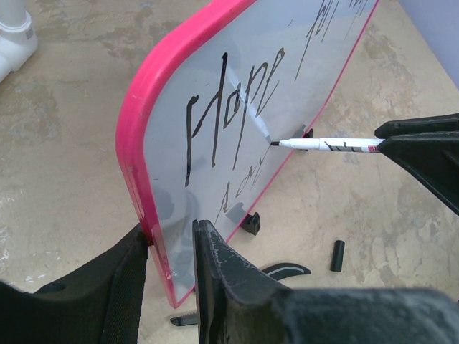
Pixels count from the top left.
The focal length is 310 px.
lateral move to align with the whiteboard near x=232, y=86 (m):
right by 0.02
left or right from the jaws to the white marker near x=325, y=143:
right
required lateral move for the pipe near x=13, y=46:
left
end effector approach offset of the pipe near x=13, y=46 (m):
0.23
